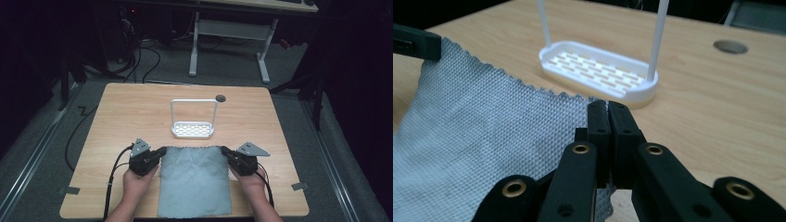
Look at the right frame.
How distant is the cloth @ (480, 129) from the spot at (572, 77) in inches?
Roughly 4.6 inches
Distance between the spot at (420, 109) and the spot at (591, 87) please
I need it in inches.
Roughly 6.9 inches
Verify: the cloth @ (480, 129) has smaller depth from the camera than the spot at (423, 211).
No
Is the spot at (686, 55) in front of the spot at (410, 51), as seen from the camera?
No
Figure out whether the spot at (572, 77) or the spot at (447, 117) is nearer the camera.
The spot at (447, 117)
